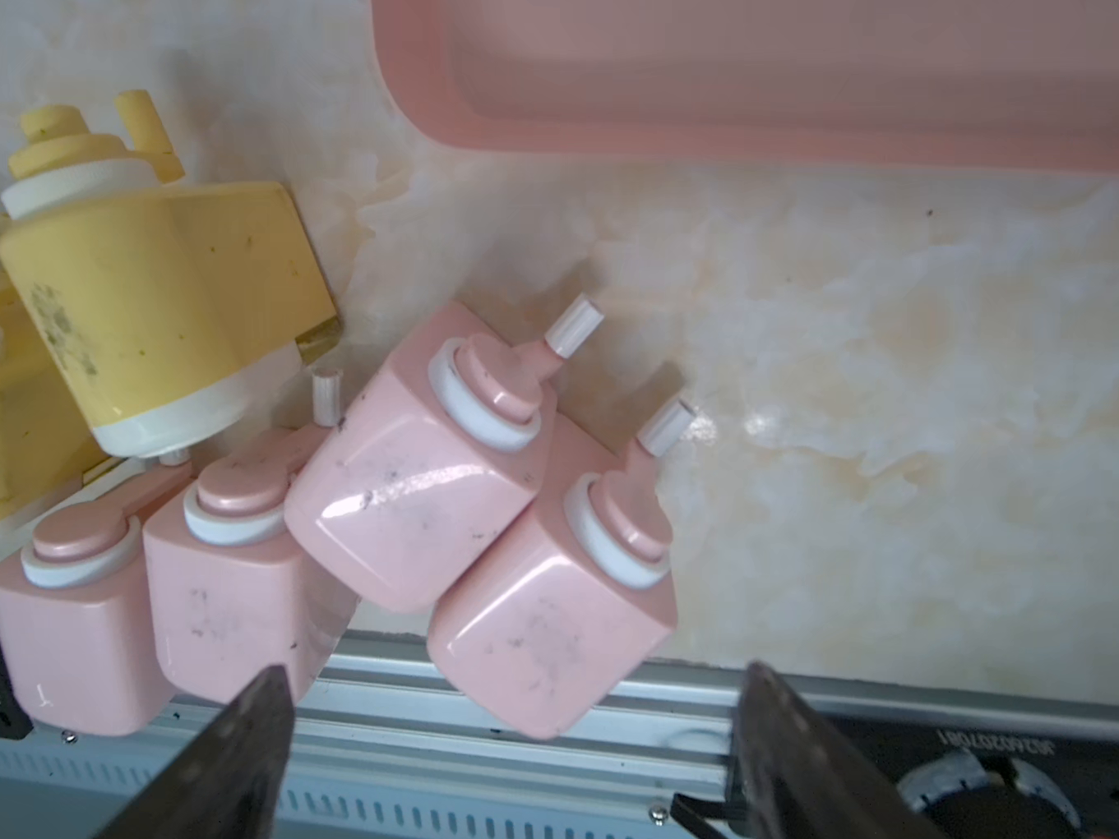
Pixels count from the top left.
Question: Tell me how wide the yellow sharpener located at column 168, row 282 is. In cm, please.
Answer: 8.3 centimetres

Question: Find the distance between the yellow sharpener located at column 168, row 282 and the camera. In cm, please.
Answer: 14.6 centimetres

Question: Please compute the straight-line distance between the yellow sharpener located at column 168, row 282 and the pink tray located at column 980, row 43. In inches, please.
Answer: 9.3 inches

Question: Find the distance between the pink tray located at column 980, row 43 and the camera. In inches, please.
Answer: 6.3 inches

